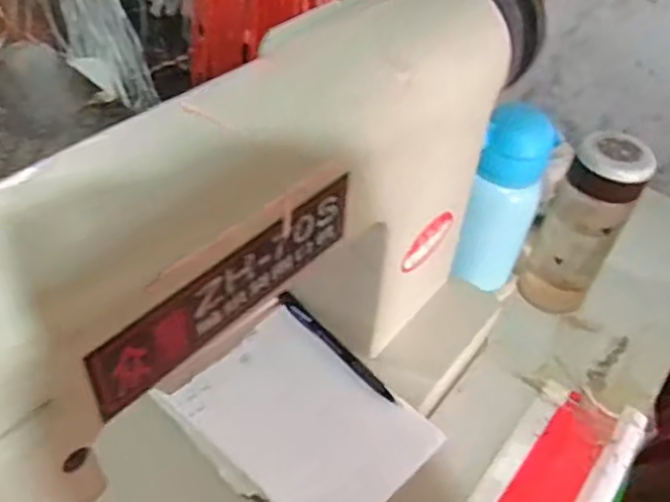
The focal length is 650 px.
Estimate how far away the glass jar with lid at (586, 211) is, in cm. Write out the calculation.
Opposite edges: (629, 135), (532, 305)
Real span ~ 18.3 cm
Span in the image = sqrt((629 - 532)**2 + (305 - 135)**2) = 196 px
Depth = focal length * real span / span in the image = 650 * 18.3 / 196 = 60.7 cm
